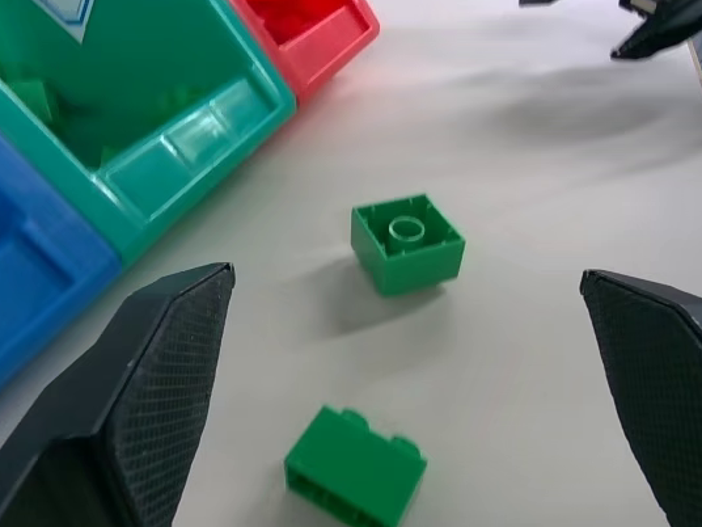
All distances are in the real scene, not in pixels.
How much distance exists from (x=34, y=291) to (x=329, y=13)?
0.262 m

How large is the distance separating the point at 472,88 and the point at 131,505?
0.307m

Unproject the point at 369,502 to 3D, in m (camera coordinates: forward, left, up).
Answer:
(0.125, -0.005, -0.058)

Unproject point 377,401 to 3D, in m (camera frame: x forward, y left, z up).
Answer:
(0.159, -0.008, -0.042)

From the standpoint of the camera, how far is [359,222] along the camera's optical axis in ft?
0.640

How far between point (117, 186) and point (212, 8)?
10.9 cm

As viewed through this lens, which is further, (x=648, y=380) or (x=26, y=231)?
(x=26, y=231)

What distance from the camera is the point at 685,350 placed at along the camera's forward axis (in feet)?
0.228

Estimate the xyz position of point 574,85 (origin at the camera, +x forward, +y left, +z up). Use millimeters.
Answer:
(321, -143, 114)

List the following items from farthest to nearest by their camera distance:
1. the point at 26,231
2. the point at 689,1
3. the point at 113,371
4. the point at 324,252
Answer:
the point at 689,1 > the point at 324,252 > the point at 26,231 > the point at 113,371

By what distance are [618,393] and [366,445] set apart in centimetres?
6.8

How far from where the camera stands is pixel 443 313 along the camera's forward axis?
18.6 cm

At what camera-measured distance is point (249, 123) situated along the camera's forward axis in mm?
224

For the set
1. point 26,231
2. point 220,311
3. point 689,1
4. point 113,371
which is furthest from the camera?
point 689,1

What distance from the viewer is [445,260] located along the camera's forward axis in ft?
0.621

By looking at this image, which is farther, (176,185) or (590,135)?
(590,135)

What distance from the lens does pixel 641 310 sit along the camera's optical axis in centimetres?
8.1

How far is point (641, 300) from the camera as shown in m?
0.082

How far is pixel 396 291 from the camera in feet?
0.629

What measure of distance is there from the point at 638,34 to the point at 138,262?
31.9cm

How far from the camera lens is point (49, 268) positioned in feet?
0.489

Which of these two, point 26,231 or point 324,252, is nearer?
point 26,231
